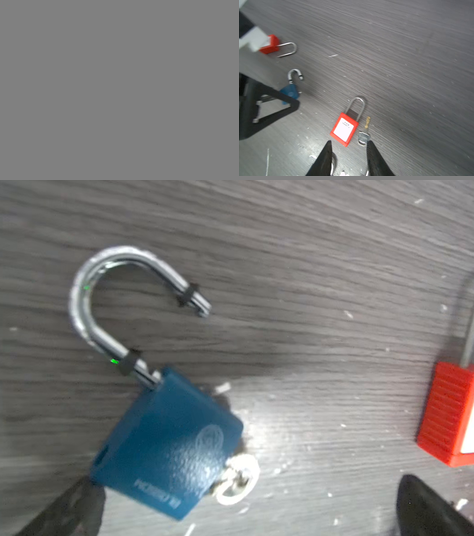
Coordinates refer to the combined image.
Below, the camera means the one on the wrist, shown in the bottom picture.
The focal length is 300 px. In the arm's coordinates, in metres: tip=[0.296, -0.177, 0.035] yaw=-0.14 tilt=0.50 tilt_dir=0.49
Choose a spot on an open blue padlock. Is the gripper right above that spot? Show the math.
Open blue padlock: at (171, 442)
Where the gripper would land: (215, 450)
Gap right in the picture ≈ -0.019 m
Gap up in the picture ≈ 0.016 m
Picture right, in the arm's axes = (cos(yaw), sin(yaw)) = (cos(-0.14), sin(-0.14)) = (0.990, -0.140)
Picture up, in the arm's axes = (-sin(yaw), cos(yaw)) = (0.140, 0.990)
Move = gap right · picture right + gap up · picture up = -0.019 · (0.990, -0.140) + 0.016 · (0.140, 0.990) = (-0.017, 0.018) m
Goal = tip + move = (0.296, -0.177) + (-0.017, 0.018) = (0.279, -0.159) m
Distance to move = √((-0.017)² + 0.018²) = 0.025 m
Lined up (within 0.02 m)? 0.025 ≥ 0.02, so no
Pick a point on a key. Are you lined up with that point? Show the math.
Key: at (237, 478)
Where the gripper would land: (215, 450)
Gap right in the picture ≈ 0.008 m
Gap up in the picture ≈ -0.013 m
Picture right, in the arm's axes = (cos(yaw), sin(yaw)) = (cos(-0.14), sin(-0.14)) = (0.990, -0.140)
Picture up, in the arm's axes = (-sin(yaw), cos(yaw)) = (0.140, 0.990)
Move = gap right · picture right + gap up · picture up = 0.008 · (0.990, -0.140) + (-0.013) · (0.140, 0.990) = (0.006, -0.014) m
Goal = tip + move = (0.296, -0.177) + (0.006, -0.014) = (0.302, -0.191) m
Distance to move = √(0.006² + (-0.014)²) = 0.015 m
Lined up (within 0.02 m)? 0.015 < 0.02, so yes
